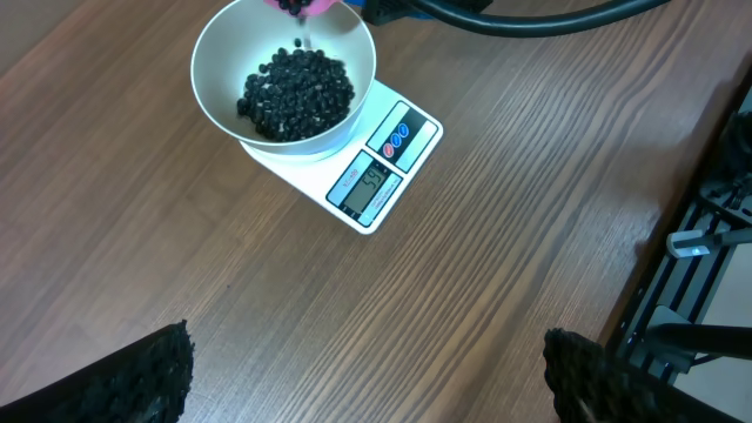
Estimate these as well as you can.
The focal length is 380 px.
Is the white scale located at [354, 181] on the gripper's right or left side?
left

Move the end effector until it points at the bowl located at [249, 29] — how far in each direction, sideways and vertical?
left 12.9 cm; up 7.0 cm

How far away does the bowl sit from the point where this was shot?
38.2 cm

how far ahead of the gripper tips is the white scale along its axis
30.4 cm

